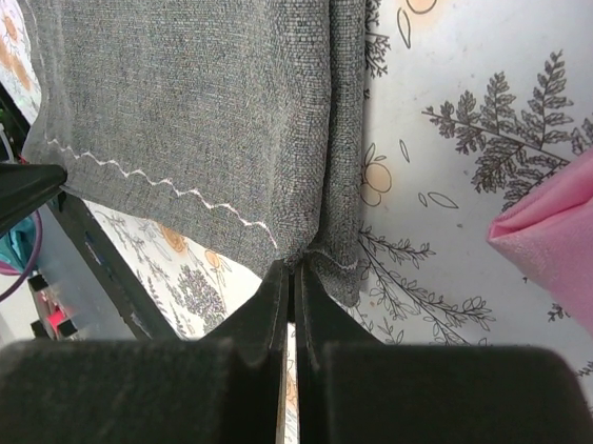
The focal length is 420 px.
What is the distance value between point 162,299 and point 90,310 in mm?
326

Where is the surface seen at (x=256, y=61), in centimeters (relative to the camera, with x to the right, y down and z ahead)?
(-1.4, -5.7, 14.7)

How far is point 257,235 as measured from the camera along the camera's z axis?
0.190 meters

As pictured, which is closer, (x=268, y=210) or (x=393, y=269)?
(x=393, y=269)

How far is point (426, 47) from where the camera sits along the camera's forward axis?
0.103 metres

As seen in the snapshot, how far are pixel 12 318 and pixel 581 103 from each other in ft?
8.176

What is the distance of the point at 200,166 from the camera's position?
0.206 m

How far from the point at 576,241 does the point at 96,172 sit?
279 mm

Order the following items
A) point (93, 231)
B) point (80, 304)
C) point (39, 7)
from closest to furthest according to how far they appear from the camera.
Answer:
point (39, 7), point (93, 231), point (80, 304)

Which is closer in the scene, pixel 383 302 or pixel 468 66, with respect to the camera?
pixel 468 66

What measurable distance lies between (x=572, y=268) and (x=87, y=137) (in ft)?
0.946

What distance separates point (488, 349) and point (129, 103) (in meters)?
0.241

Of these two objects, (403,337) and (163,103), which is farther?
(163,103)

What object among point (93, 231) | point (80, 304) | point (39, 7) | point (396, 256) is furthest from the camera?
point (80, 304)

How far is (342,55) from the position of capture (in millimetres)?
119

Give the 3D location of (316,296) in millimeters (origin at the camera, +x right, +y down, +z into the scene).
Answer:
(5, 19, 106)

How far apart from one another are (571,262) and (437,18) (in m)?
0.063

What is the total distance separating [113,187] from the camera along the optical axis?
272 millimetres

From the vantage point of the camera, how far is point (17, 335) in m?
2.018

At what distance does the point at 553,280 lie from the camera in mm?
86

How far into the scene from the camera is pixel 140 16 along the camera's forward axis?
7.37 inches

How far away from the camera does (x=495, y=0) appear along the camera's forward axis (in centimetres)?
8.8

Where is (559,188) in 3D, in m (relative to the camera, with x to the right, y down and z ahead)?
(0.055, -0.007, 0.085)
